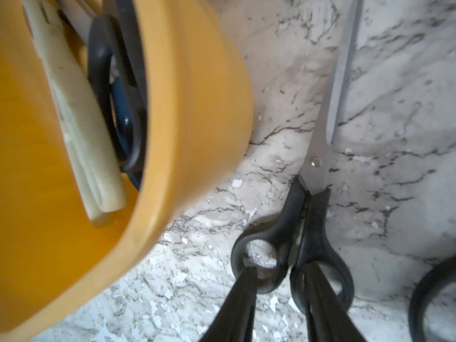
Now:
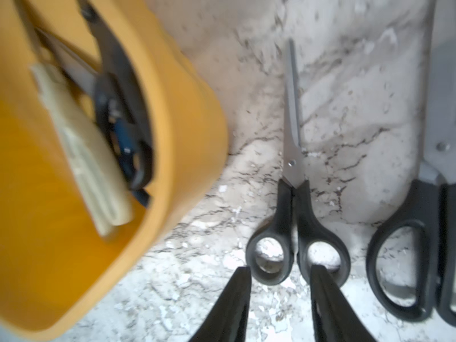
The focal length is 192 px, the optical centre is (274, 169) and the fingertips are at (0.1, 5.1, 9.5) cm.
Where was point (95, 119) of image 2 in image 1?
[87, 73]
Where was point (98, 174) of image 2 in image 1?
[82, 144]
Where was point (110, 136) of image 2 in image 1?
[109, 101]
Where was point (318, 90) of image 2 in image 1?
[382, 73]
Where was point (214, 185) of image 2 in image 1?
[227, 178]
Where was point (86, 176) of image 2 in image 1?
[75, 145]
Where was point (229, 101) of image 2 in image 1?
[258, 75]
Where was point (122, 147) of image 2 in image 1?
[120, 117]
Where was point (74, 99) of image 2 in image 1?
[70, 49]
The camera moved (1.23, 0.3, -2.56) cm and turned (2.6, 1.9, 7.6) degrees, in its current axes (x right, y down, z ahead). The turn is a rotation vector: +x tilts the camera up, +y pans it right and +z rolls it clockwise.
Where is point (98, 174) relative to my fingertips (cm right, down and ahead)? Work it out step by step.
Same point in image 1: (82, 144)
Lens distortion: small
Without the rotation = (82, 144) rotated by (-2.6, -1.9, -7.6) degrees = (68, 179)
Disparity in x = 68 - 98 = -30 px
Pixels from centre = 68 - 274 = -206 px
Depth = (focal length * move right - pixels from centre * move ahead) / disparity = (192 * 1.23 - (-206) * (-2.56)) / (-30) = (236.16 - 527.36) / (-30) = -291.2 / (-30) = 9.7 cm
Right of the camera = (x - centre x) * depth / focal length = (98 - 274) * 9.7 / 192 = -8.9 cm
Down from the camera = (y - centre y) * depth / focal length = (174 - 169) * 9.7 / 192 = 0.3 cm
From the fingertips = (right, down, depth) - fingertips = (-8.9, 0.3, 9.7) - (0.1, 5.1, 9.5) = (-9.0, -4.8, 0.2) cm
If I closed now, would that point be between the fingertips? no
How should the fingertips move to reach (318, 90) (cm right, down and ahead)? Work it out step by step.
Same point in image 1: (382, 73)
Lens distortion: small
Without the rotation = (382, 73) rotated by (-2.6, -1.9, -7.6) degrees = (359, 73)
Disparity in x = 359 - 318 = 41 px
Pixels from centre = 359 - 274 = 85 px
Depth = (focal length * move right - pixels from centre * move ahead) / disparity = (192 * 1.23 - 85 * (-2.56)) / 41 = (236.16 - (-217.6)) / 41 = 453.76 / 41 = 11.1 cm
Right of the camera ≈ 2.5 cm
Down from the camera ≈ -4.3 cm
From the fingertips = (right, down, depth) - fingertips = (2.5, -4.3, 11.1) - (0.1, 5.1, 9.5) = (2.4, -9.4, 1.6) cm
If I closed now, would that point be between the fingertips? no
